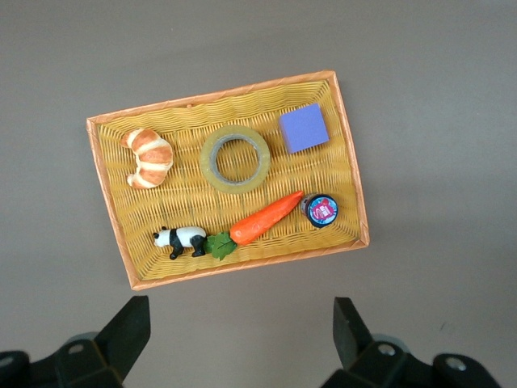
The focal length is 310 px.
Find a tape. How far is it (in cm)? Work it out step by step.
Position in the image: (260, 165)
Edges: (199, 159), (270, 159)
Apparent size = 270 - 199 = 71 px
Physical size ~ 11.2 cm
Distance from the camera = focal length * physical size / apparent size = 310 * 11.2 / 71 = 48.9 cm
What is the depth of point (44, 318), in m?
0.571
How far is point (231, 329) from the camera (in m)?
0.575
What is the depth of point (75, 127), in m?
0.543
